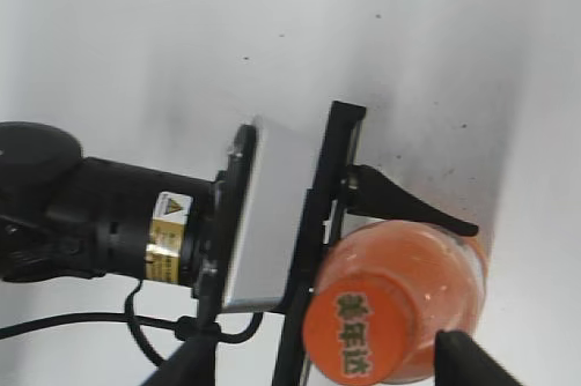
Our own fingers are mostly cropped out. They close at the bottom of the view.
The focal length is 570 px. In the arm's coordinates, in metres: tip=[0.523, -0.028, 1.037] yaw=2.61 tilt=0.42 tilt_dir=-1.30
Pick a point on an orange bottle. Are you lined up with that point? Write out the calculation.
Orange bottle: at (399, 282)
Where the gripper would land: (379, 313)
Gap right in the image ≈ 0.004 m
Gap up in the image ≈ 0.007 m
Image right, in the arm's axes = (cos(yaw), sin(yaw)) = (cos(2.61), sin(2.61)) = (-0.862, 0.507)
Image up, in the arm's axes = (-sin(yaw), cos(yaw)) = (-0.507, -0.862)
Move = gap right * image right + gap up * image up = 0.004 * (-0.862, 0.507) + 0.007 * (-0.507, -0.862) = (-0.007, -0.004) m
Target = tip + move = (0.523, -0.028) + (-0.007, -0.004) = (0.516, -0.032) m
Distance to move = sqrt((-0.007)^2 + (-0.004)^2) = 0.008 m
Lined up (within 0.02 m)? 0.008 < 0.02, so yes
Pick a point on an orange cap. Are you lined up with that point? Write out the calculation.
Orange cap: at (358, 324)
Where the gripper would land: (379, 313)
Gap right in the image ≈ -0.006 m
Gap up in the image ≈ -0.004 m
Image right, in the arm's axes = (cos(yaw), sin(yaw)) = (cos(2.61), sin(2.61)) = (-0.862, 0.507)
Image up, in the arm's axes = (-sin(yaw), cos(yaw)) = (-0.507, -0.862)
Move = gap right * image right + gap up * image up = -0.006 * (-0.862, 0.507) + (-0.004) * (-0.507, -0.862) = (0.007, 0.000) m
Target = tip + move = (0.523, -0.028) + (0.007, 0.000) = (0.530, -0.028) m
Distance to move = sqrt(0.007^2 + 0.000^2) = 0.007 m
Lined up (within 0.02 m)? 0.007 < 0.02, so yes
